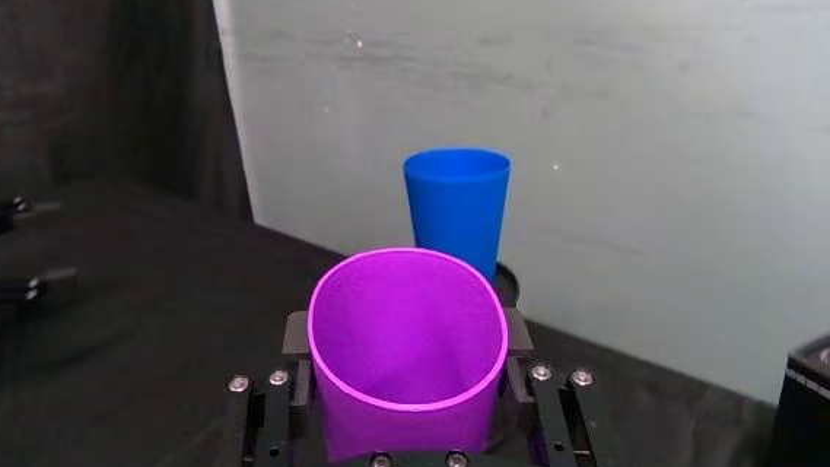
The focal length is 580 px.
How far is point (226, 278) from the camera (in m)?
0.584
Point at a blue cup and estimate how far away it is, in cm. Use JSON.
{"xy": [458, 187], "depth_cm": 30.9}
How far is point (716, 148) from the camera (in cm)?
59.6
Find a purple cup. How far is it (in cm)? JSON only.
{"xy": [407, 323], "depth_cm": 17.3}
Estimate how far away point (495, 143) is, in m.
0.777
